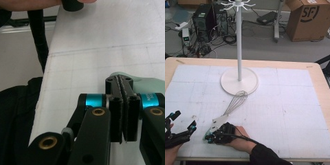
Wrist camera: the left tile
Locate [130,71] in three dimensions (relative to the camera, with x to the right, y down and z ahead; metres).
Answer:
(0.042, -0.010, 0.127)

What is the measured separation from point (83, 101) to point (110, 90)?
0.022 m

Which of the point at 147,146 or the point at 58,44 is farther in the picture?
the point at 58,44

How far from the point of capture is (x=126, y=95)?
3.05 inches

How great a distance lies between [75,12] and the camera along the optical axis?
0.636ft

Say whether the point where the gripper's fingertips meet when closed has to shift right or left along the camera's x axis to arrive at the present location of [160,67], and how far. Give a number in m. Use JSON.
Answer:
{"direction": "right", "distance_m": 0.044}

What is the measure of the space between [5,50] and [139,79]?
1266 millimetres

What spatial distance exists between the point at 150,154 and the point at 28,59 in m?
1.116

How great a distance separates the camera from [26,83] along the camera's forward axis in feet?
3.189

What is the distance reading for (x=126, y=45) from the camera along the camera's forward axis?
144 millimetres

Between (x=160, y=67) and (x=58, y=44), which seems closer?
(x=160, y=67)

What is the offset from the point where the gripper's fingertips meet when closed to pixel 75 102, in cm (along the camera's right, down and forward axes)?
(-2.9, 0.7, 1.2)

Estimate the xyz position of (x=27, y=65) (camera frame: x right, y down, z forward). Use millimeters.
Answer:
(-361, -113, 1055)

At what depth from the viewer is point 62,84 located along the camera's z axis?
5.30 inches

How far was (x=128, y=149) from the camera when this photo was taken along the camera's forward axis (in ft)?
0.281

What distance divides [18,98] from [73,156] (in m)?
0.191

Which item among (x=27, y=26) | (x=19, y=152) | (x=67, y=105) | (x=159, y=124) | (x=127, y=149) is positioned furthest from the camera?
(x=27, y=26)

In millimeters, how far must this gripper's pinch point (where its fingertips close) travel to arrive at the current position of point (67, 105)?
39

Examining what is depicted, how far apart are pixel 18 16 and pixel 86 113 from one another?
1.518 metres

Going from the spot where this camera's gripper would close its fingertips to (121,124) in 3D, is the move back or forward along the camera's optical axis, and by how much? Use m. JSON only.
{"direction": "back", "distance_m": 0.032}

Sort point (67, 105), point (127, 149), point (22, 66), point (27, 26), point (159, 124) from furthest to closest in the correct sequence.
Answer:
point (27, 26), point (22, 66), point (67, 105), point (127, 149), point (159, 124)

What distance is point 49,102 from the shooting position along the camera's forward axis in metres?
0.128

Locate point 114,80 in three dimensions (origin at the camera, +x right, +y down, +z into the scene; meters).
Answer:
(0.021, -0.001, 0.098)

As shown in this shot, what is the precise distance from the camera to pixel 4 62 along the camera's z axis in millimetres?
1122

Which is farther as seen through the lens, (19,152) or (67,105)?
(19,152)

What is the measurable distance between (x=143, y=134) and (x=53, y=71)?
10.2 cm

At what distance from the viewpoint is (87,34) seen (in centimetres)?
16.5
